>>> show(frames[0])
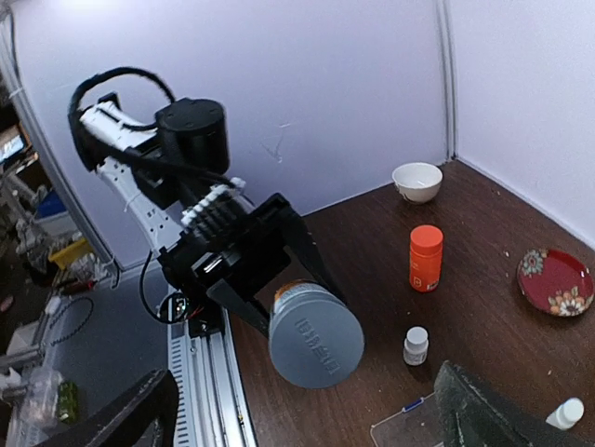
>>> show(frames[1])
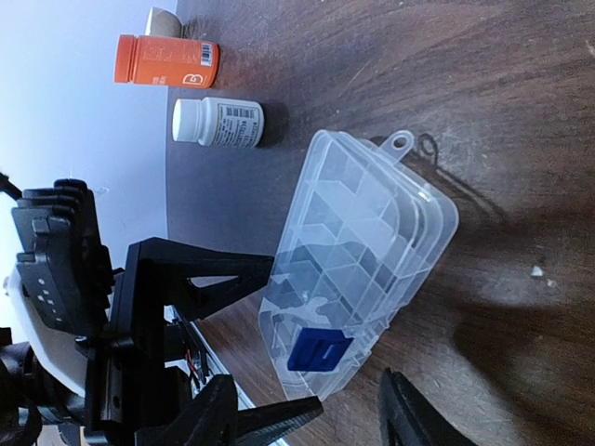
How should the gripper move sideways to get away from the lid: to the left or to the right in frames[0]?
Left
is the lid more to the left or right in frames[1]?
Left
